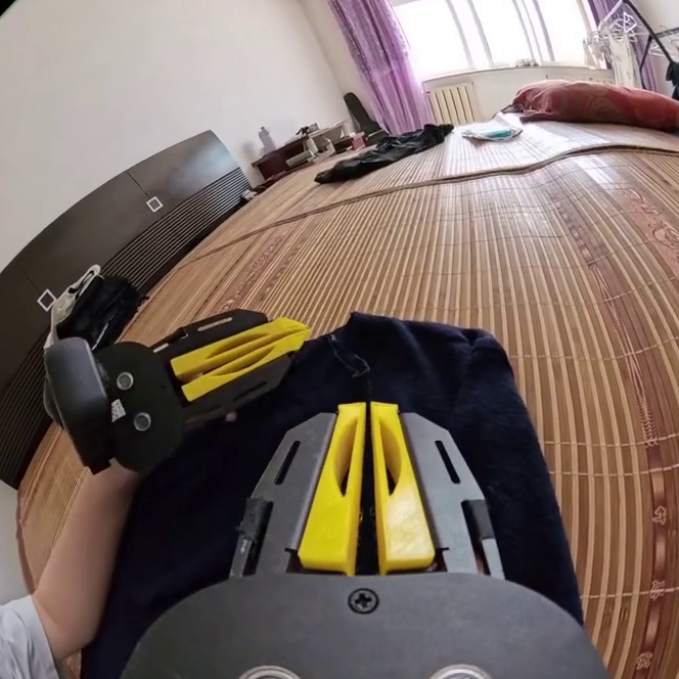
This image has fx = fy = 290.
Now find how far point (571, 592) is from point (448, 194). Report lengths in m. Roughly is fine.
Roughly 0.75 m
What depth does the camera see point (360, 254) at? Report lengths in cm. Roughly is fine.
Roughly 57 cm
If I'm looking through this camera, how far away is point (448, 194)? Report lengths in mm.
Roughly 624 mm
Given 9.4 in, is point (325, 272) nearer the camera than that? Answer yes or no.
No
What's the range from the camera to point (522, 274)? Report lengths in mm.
Roughly 344 mm
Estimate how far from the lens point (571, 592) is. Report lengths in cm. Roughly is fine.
Roughly 10 cm
